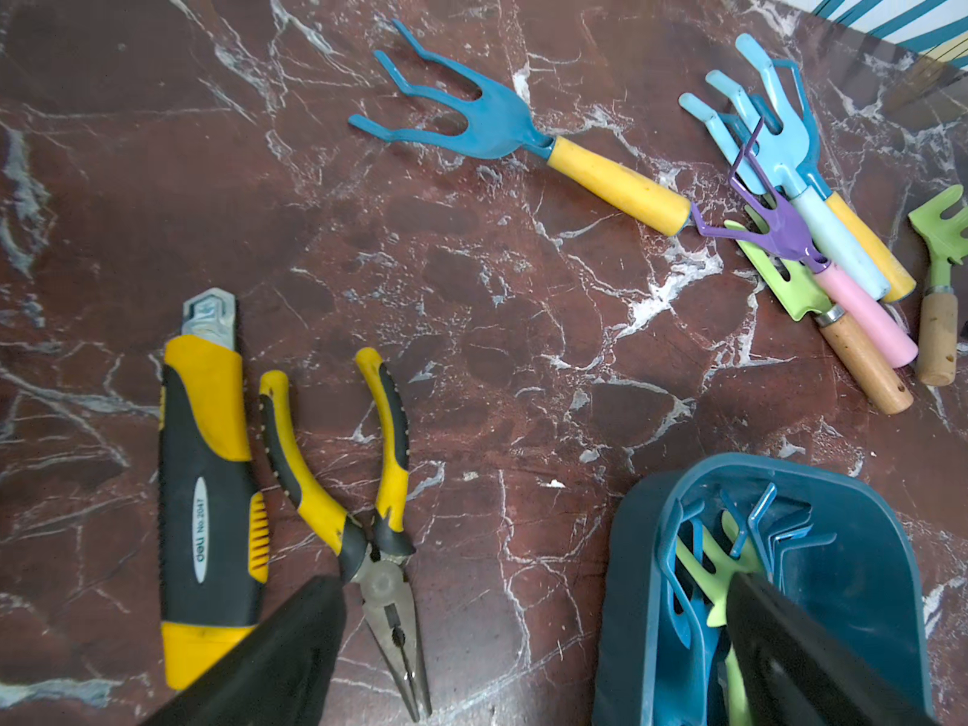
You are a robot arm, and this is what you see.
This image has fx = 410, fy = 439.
In a left-to-right scan of the image, is the wooden handle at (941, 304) met after or before the midpoint?
A: before B: after
Answer: B
Judged from the camera's view, is the sentence 'the wooden handle is not on the gripper's left' false or true?
A: false B: true
Answer: B
